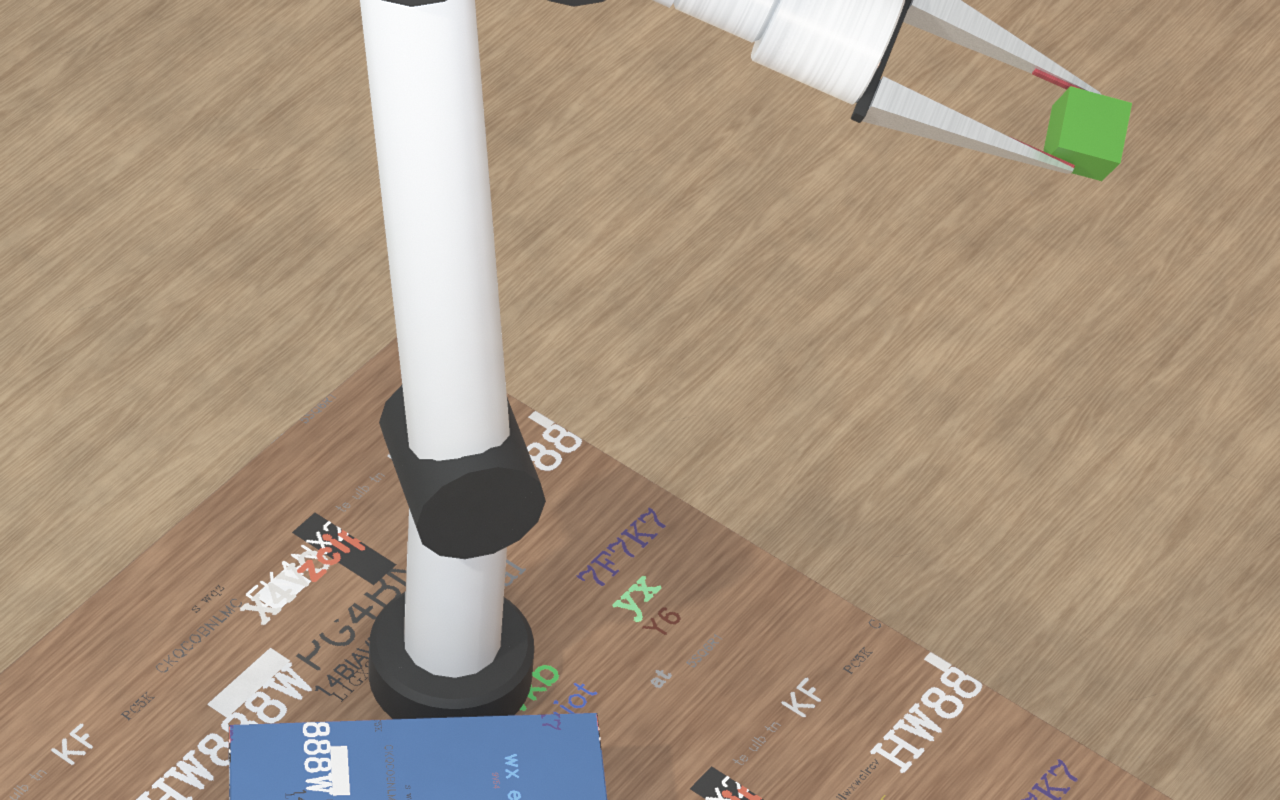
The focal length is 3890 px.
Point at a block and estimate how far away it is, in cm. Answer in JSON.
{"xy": [1088, 132], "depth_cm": 207.1}
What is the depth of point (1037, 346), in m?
3.399
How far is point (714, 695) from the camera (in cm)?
226.9
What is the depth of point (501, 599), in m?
2.202
